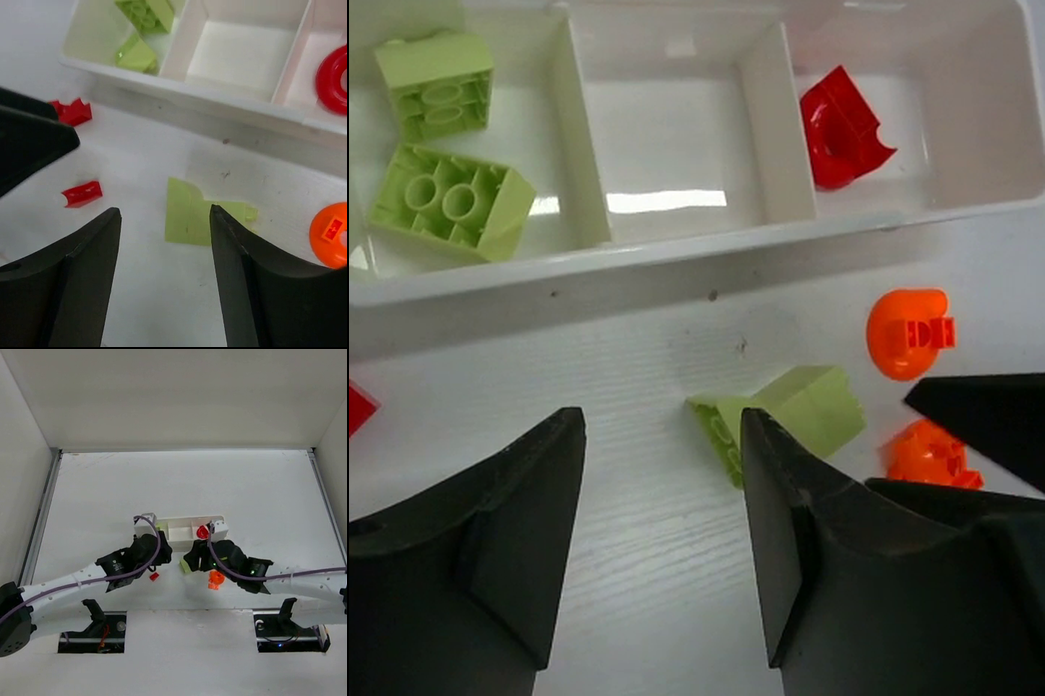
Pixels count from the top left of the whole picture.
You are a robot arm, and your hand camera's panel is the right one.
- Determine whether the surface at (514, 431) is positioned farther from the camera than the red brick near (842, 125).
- Nope.
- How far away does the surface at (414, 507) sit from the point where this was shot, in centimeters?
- Around 8.3 cm.
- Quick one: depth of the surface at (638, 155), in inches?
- Estimated at 9.8 in.
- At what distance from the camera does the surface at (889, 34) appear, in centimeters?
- About 26.7 cm.
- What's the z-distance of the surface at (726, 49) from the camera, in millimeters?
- Roughly 249 mm.
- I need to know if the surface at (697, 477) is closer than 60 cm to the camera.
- Yep.
